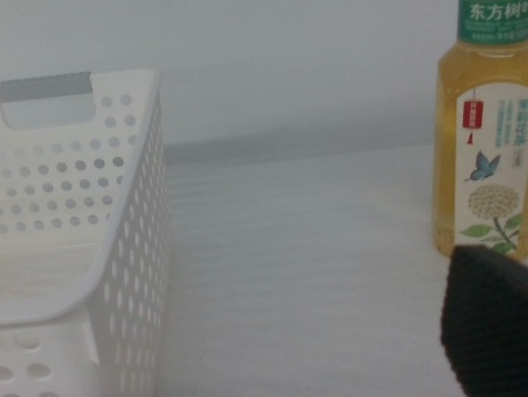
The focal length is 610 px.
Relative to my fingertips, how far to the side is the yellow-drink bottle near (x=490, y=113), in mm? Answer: 180 millimeters right.
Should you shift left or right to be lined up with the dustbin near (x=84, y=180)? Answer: Left.
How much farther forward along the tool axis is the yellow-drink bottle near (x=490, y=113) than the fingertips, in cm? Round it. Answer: Roughly 24 centimeters.
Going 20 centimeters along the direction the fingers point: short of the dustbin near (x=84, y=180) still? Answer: Yes.
